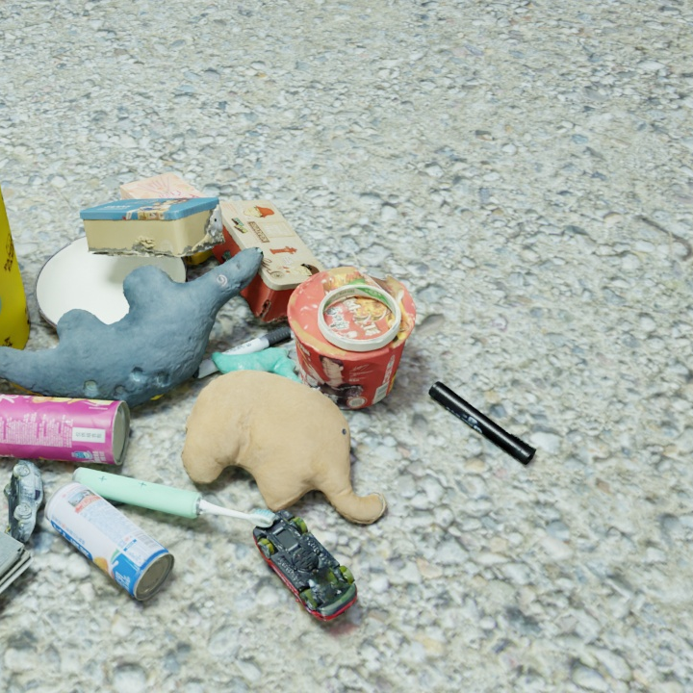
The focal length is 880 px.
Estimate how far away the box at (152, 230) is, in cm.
105.9
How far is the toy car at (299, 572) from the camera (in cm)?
83.7
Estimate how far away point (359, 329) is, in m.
0.93
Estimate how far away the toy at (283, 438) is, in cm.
91.5
